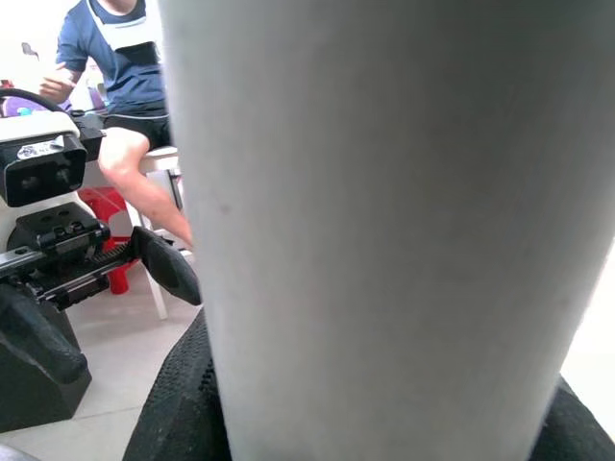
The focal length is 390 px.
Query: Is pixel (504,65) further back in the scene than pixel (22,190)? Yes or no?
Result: no
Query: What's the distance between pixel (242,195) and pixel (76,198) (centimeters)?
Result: 25.4
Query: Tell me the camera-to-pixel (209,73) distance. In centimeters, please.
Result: 4.5
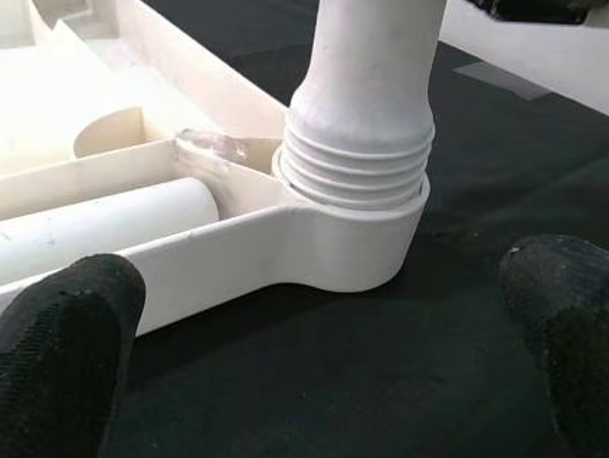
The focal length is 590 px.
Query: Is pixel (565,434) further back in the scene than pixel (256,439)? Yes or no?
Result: no
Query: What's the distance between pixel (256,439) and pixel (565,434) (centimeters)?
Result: 9.5
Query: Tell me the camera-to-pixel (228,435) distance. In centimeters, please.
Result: 15.9
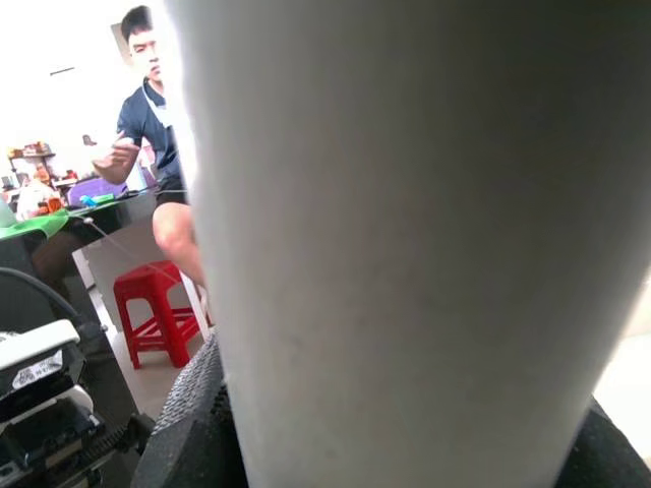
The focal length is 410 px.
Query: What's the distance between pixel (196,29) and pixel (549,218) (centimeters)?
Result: 4.3
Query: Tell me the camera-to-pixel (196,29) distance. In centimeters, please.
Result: 4.4
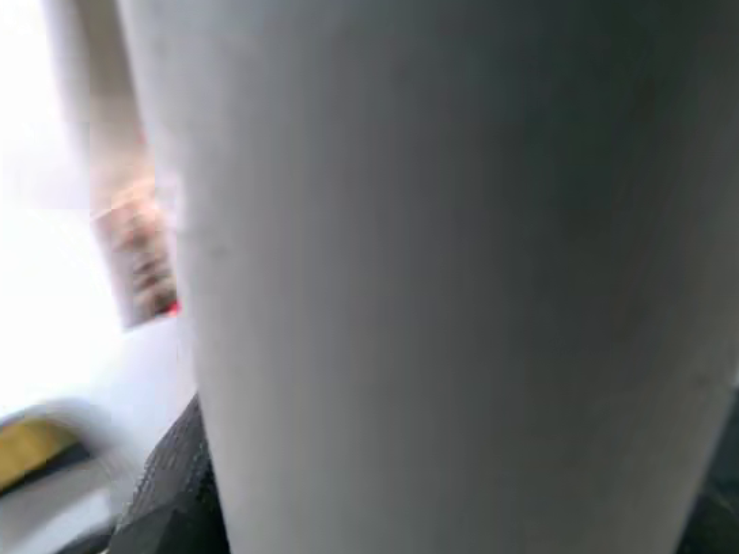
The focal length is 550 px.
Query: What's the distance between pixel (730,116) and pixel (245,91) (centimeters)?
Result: 4.0
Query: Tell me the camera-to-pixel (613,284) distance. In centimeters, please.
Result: 4.7
